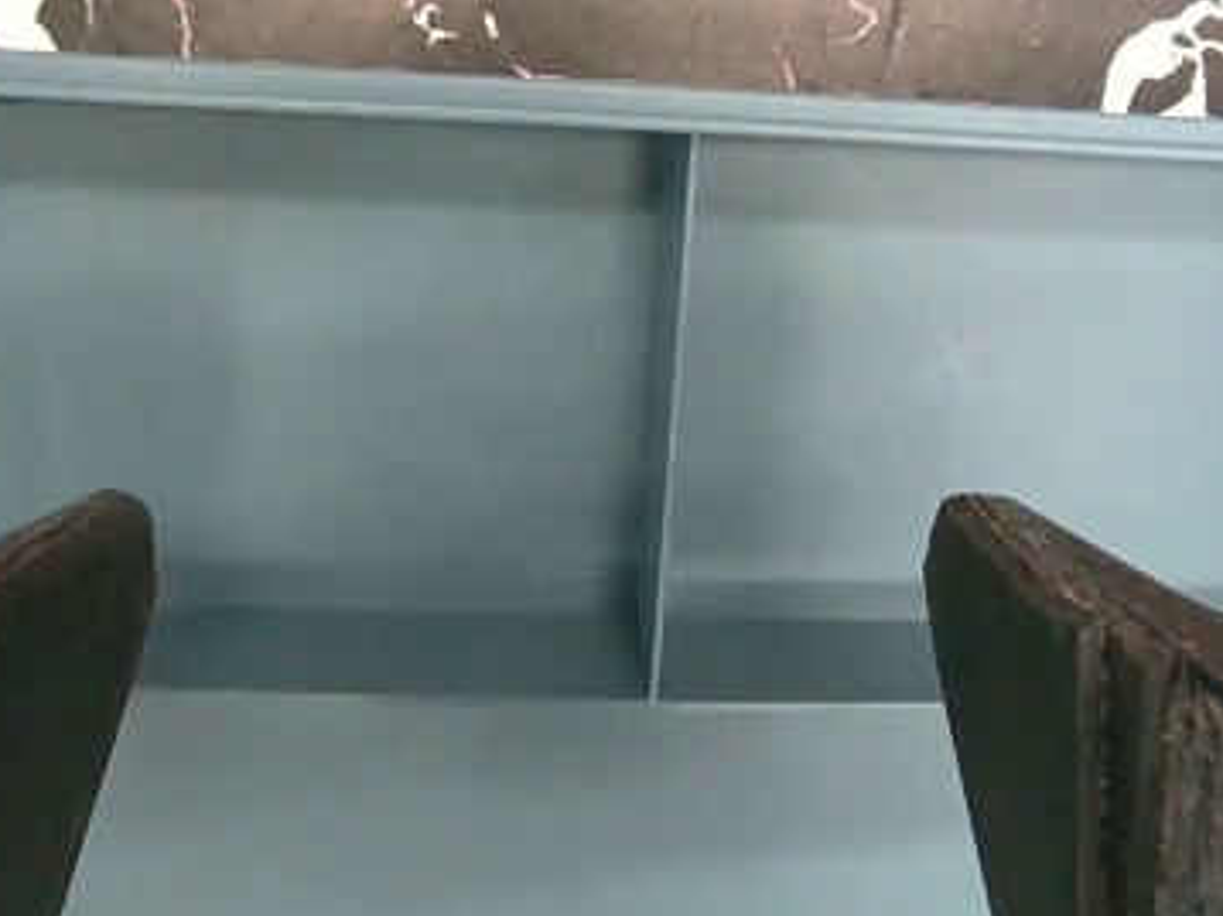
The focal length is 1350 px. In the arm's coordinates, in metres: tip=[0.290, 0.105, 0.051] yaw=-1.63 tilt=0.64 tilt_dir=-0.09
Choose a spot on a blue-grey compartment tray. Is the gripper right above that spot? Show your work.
Blue-grey compartment tray: at (544, 418)
Spot straight below the gripper: (537, 416)
Error right in the picture ≈ 0.001 m
Error up in the picture ≈ 0.000 m
Picture right, in the arm's axes = (cos(yaw), sin(yaw)) = (cos(-1.63), sin(-1.63)) = (-0.059, -0.998)
Picture up, in the arm's axes = (-sin(yaw), cos(yaw)) = (0.998, -0.059)
Move = error right × picture right + error up × picture up = 0.001 × (-0.059, -0.998) + 0.000 × (0.998, -0.059) = (0.000, -0.001) m
New position = tip + move = (0.290, 0.105) + (0.000, -0.001) = (0.290, 0.104) m
Distance to move = √(0.000² + (-0.001)²) = 0.001 m
Lined up (within 0.02 m)? 0.001 < 0.02, so yes
